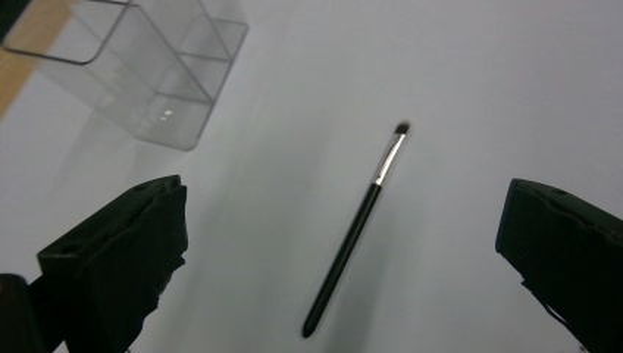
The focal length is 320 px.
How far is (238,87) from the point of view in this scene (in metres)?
0.257

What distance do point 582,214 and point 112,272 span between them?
9.2 centimetres

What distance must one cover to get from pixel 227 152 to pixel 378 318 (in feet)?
0.502

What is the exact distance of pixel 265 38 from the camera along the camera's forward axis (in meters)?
0.270

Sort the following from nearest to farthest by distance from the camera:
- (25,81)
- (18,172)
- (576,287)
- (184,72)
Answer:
(576,287) < (184,72) < (18,172) < (25,81)

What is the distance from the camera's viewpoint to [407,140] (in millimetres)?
221

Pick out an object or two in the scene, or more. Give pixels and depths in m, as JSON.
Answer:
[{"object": "brush", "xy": [356, 227], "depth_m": 0.203}]

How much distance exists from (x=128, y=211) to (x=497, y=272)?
7.69 inches

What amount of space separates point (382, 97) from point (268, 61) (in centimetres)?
9.9

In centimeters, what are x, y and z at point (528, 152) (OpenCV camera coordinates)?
(14.2, -1.6, 20.7)

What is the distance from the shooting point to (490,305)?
0.594 feet

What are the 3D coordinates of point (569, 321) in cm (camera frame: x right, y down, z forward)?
(5.2, 2.9, 6.4)

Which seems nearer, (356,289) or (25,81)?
(356,289)

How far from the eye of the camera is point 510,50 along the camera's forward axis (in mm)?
234

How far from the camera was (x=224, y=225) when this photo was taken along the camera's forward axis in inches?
8.62

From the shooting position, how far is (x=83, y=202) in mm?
241

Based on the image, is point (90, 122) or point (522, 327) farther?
point (90, 122)

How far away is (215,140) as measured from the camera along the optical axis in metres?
0.243
